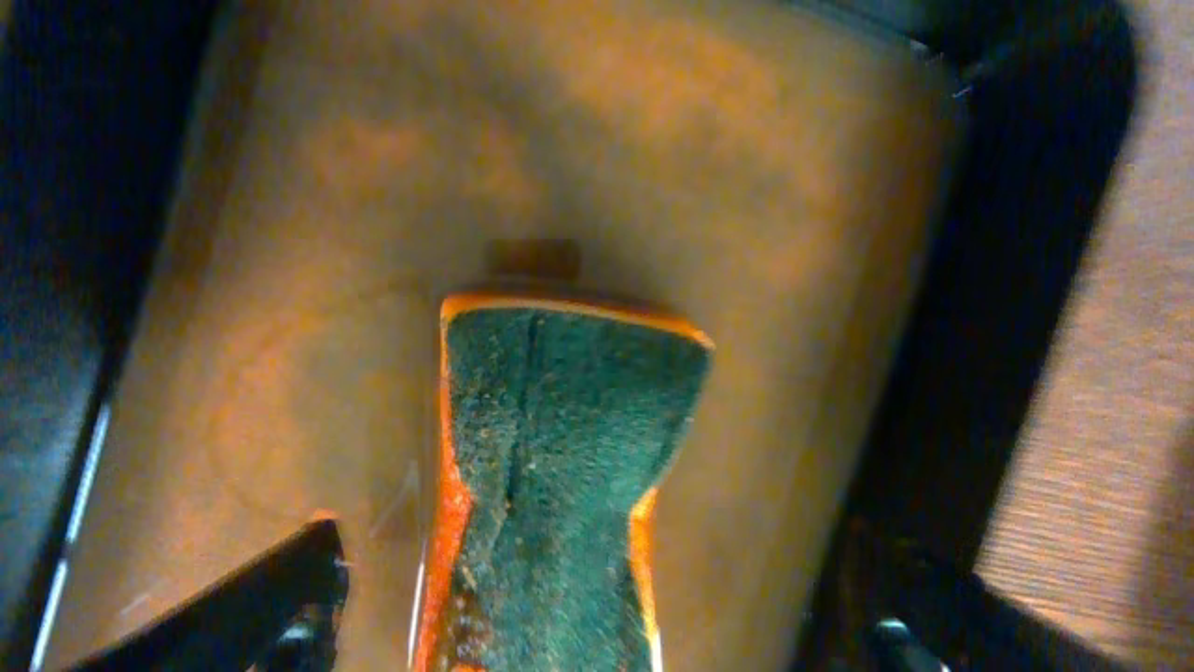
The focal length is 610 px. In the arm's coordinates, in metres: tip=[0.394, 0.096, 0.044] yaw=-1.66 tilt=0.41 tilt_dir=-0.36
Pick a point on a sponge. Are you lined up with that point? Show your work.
Sponge: pixel (569, 376)
Where the gripper would land: (579, 499)
Offset right in the picture ≈ -0.002 m
Offset up in the picture ≈ 0.025 m
Picture right, in the arm's axes = (cos(yaw), sin(yaw)) = (cos(-1.66), sin(-1.66)) = (-0.089, -0.996)
Picture up, in the arm's axes = (-sin(yaw), cos(yaw)) = (0.996, -0.089)
Move = offset right · picture right + offset up · picture up = -0.002 · (-0.089, -0.996) + 0.025 · (0.996, -0.089) = (0.025, 0.000) m
New position = tip + move = (0.394, 0.096) + (0.025, 0.000) = (0.419, 0.096) m
Length of the move = √(0.025² + 0.000²) = 0.025 m
Lined up (within 0.02 m)? 0.025 ≥ 0.02, so no
